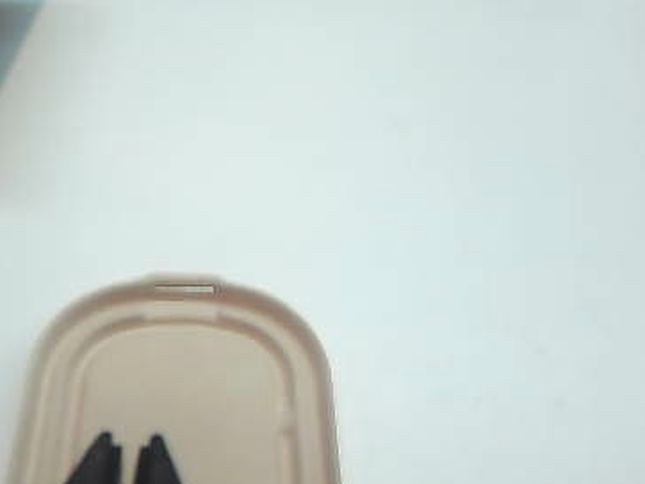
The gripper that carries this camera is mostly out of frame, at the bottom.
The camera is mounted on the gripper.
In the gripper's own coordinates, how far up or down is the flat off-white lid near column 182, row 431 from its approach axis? Down: 7.2in.
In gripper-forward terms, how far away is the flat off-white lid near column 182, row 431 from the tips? About 6.1in.
